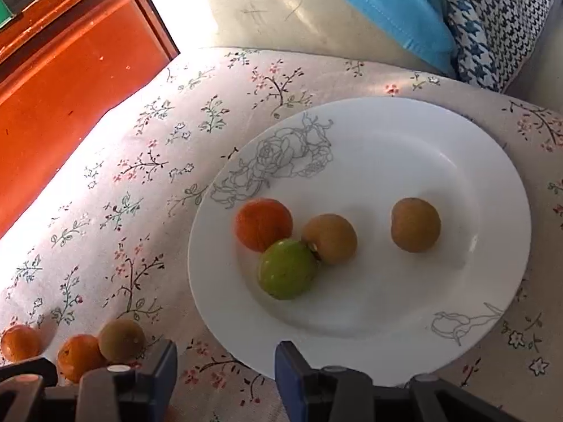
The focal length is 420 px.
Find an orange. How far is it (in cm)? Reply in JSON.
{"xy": [263, 222], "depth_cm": 23.7}
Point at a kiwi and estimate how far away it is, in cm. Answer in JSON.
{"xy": [122, 339], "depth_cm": 24.7}
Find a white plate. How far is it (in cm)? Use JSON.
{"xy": [392, 314], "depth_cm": 19.8}
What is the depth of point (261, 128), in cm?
32.9
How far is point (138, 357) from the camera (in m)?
0.257
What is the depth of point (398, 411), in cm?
8.2
